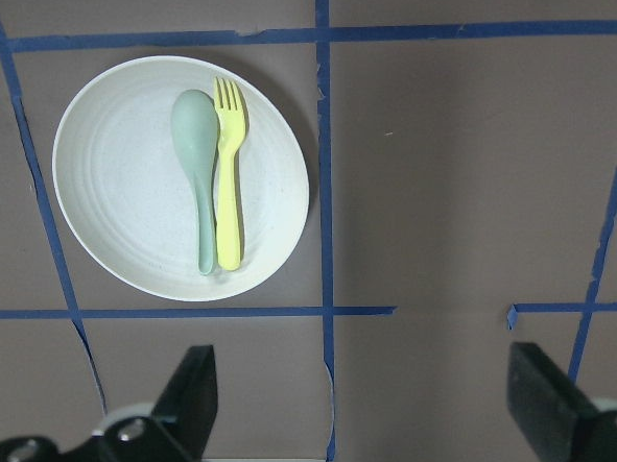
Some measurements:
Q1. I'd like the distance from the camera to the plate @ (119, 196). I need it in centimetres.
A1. 41.0 cm

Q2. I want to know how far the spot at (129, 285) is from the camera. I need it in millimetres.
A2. 454 mm

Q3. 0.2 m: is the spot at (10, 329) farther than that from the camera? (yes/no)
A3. Yes

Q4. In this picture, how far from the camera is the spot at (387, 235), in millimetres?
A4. 420 mm

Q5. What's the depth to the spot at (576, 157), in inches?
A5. 15.1 in

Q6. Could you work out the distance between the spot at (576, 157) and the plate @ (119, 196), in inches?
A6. 14.7 in

